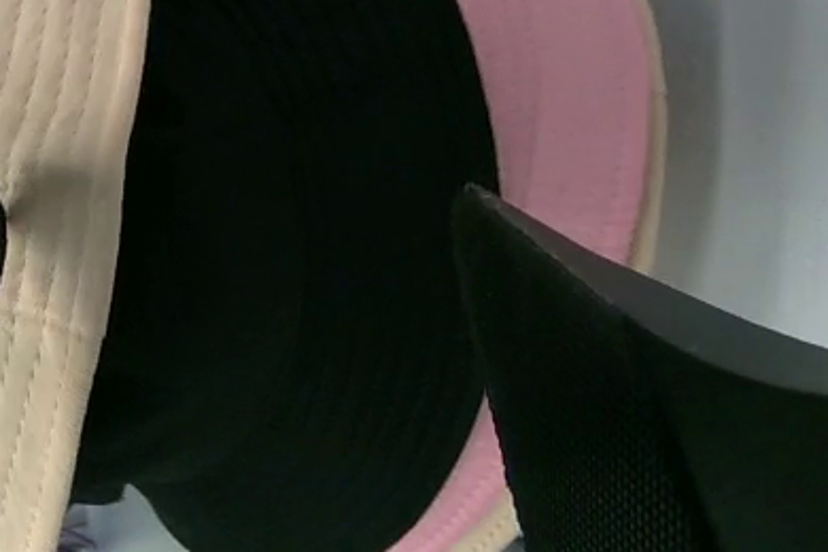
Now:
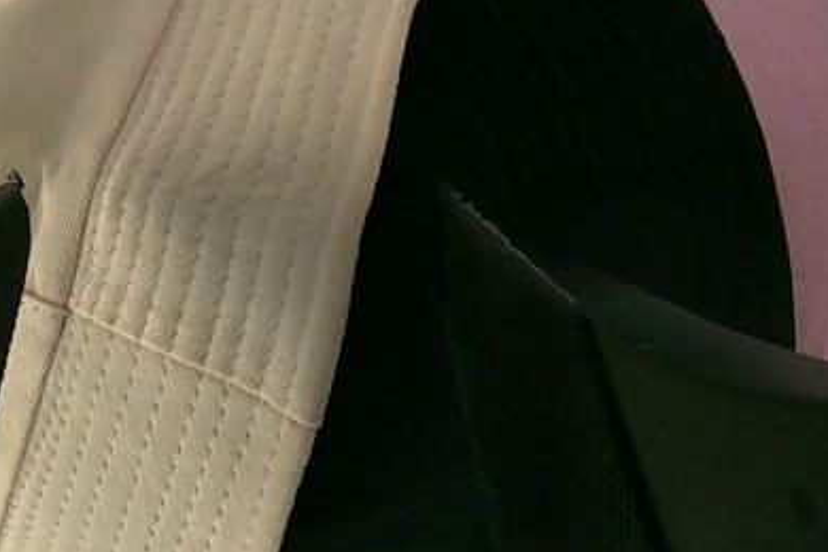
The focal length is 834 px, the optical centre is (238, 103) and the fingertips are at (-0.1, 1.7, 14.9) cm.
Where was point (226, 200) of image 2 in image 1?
out of view
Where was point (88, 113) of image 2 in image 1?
out of view
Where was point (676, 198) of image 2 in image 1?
[406, 97]
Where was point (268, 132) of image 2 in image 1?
[31, 68]
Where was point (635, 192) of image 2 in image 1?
[373, 95]
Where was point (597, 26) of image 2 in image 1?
out of view
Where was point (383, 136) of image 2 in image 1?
[140, 63]
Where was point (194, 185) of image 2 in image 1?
out of view
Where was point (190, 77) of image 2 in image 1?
out of view
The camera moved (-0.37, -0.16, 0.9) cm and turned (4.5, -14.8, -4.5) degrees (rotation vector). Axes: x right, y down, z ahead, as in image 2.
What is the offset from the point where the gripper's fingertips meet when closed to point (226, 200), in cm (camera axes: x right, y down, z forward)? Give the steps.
Match in image 1: out of view, so can't triangulate
Depth by eye ≈ 16.1 cm
Right of the camera = (x - centre x) * depth / focal length = (226 - 238) * 16.1 / 834 = -0.2 cm
Down from the camera = (y - centre y) * depth / focal length = (200 - 103) * 16.1 / 834 = 1.9 cm
Offset = (right, down, depth) - fingertips = (-0.2, 1.9, 16.1) - (-0.1, 1.7, 14.9) = (-0.1, 0.2, 1.2) cm
Is that point where the fingertips would close? maybe
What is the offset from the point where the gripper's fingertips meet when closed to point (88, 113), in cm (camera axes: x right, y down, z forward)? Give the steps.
Match in image 1: out of view, so can't triangulate
Depth by eye ≈ 18.0 cm
Right of the camera = (x - centre x) * depth / focal length = (88 - 238) * 18.0 / 834 = -3.2 cm
Down from the camera = (y - centre y) * depth / focal length = (113 - 103) * 18.0 / 834 = 0.2 cm
Offset = (right, down, depth) - fingertips = (-3.2, 0.2, 18.0) - (-0.1, 1.7, 14.9) = (-3.1, -1.5, 3.1) cm
Is that point where the fingertips would close? no
